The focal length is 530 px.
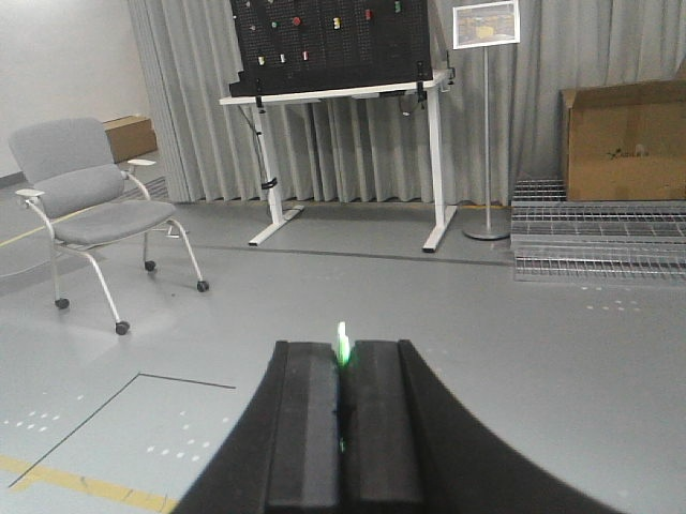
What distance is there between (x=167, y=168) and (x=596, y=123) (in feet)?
9.51

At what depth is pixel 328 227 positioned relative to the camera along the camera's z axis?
10.357ft

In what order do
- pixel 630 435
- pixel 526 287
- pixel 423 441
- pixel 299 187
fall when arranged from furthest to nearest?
pixel 299 187 → pixel 526 287 → pixel 630 435 → pixel 423 441

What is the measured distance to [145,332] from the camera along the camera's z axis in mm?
2242

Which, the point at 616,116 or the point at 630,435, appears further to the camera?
the point at 616,116

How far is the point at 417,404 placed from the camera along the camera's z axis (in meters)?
0.09

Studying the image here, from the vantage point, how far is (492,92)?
2.94 metres

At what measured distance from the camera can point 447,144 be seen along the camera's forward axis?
3133 mm

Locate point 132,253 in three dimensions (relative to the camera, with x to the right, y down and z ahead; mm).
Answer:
(-1245, 75, 3174)

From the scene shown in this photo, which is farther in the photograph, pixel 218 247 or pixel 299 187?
pixel 299 187

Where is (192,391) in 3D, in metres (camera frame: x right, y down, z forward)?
(-0.507, 0.514, 1.814)

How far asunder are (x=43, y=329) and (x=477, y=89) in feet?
8.19

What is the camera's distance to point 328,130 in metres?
3.37

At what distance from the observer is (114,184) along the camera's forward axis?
2.58 metres

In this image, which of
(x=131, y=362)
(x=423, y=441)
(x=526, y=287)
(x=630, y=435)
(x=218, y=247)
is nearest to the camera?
(x=423, y=441)

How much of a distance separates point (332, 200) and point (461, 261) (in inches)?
50.05

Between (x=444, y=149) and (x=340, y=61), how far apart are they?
93.5 cm

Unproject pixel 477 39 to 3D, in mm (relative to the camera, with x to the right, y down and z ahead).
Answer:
(619, -920, 2423)

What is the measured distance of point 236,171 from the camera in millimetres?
3800

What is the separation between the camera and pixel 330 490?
83mm

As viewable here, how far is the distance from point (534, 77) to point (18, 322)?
9.481ft

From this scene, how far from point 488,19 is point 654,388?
1697 mm

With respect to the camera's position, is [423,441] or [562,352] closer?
[423,441]
